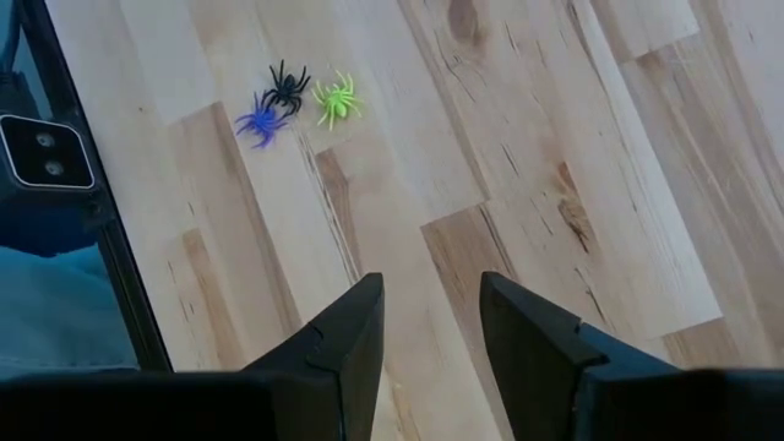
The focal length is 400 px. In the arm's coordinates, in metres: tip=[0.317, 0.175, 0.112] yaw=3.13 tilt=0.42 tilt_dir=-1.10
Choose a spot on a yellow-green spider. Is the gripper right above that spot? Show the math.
Yellow-green spider: at (333, 99)
Where the gripper would land: (461, 256)
Gap right in the image ≈ -0.075 m
Gap up in the image ≈ 0.092 m
Image right, in the arm's axes = (cos(yaw), sin(yaw)) = (cos(3.13), sin(3.13)) = (-1.000, 0.012)
Image up, in the arm's axes = (-sin(yaw), cos(yaw)) = (-0.012, -1.000)
Move = gap right · image right + gap up · image up = -0.075 · (-1.000, 0.012) + 0.092 · (-0.012, -1.000) = (0.074, -0.093) m
Target = tip + move = (0.317, 0.175) + (0.074, -0.093) = (0.391, 0.082) m
Distance to move = √(0.074² + (-0.093)²) = 0.119 m
Lined up (within 0.02 m)? 0.119 ≥ 0.02, so no
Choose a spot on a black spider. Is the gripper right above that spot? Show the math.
Black spider: at (288, 83)
Where the gripper would land: (461, 256)
Gap right in the image ≈ -0.105 m
Gap up in the image ≈ 0.104 m
Image right, in the arm's axes = (cos(yaw), sin(yaw)) = (cos(3.13), sin(3.13)) = (-1.000, 0.012)
Image up, in the arm's axes = (-sin(yaw), cos(yaw)) = (-0.012, -1.000)
Move = gap right · image right + gap up · image up = -0.105 · (-1.000, 0.012) + 0.104 · (-0.012, -1.000) = (0.104, -0.105) m
Target = tip + move = (0.317, 0.175) + (0.104, -0.105) = (0.421, 0.070) m
Distance to move = √(0.104² + (-0.105)²) = 0.148 m
Lined up (within 0.02 m)? 0.148 ≥ 0.02, so no
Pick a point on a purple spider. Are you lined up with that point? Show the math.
Purple spider: at (259, 120)
Where the gripper would land: (461, 256)
Gap right in the image ≈ -0.124 m
Gap up in the image ≈ 0.082 m
Image right, in the arm's axes = (cos(yaw), sin(yaw)) = (cos(3.13), sin(3.13)) = (-1.000, 0.012)
Image up, in the arm's axes = (-sin(yaw), cos(yaw)) = (-0.012, -1.000)
Move = gap right · image right + gap up · image up = -0.124 · (-1.000, 0.012) + 0.082 · (-0.012, -1.000) = (0.123, -0.083) m
Target = tip + move = (0.317, 0.175) + (0.123, -0.083) = (0.440, 0.092) m
Distance to move = √(0.123² + (-0.083)²) = 0.148 m
Lined up (within 0.02 m)? 0.148 ≥ 0.02, so no
